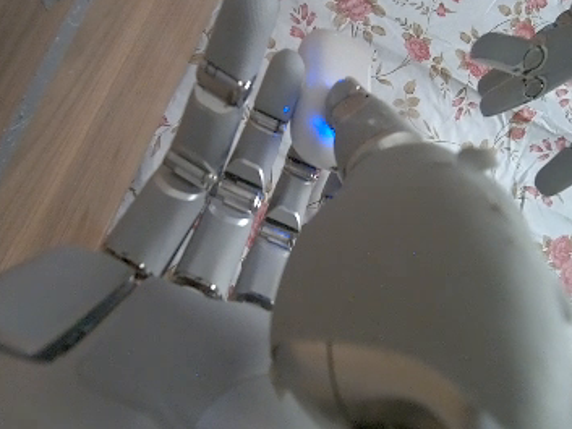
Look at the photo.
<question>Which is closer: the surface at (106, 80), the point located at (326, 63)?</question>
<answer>point located at (326, 63)</answer>
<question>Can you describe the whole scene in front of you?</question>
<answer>My grey jointed hand fills much of the view, with its fingers around a smooth white object that has a blue glow on it. Beneath it is a white cloth printed with pink flowers, with a brown wood-look surface to the left. Parts of other grey robot fingers show at the right edge.</answer>
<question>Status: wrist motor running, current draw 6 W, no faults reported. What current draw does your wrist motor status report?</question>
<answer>The status reports a draw of 6 W.</answer>
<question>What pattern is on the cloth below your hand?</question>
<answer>It has pink flowers and brownish leaves on a white background.</answer>
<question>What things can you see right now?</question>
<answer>Grey robot fingers, a smooth white object, printed cloth, a wood-look surface</answer>
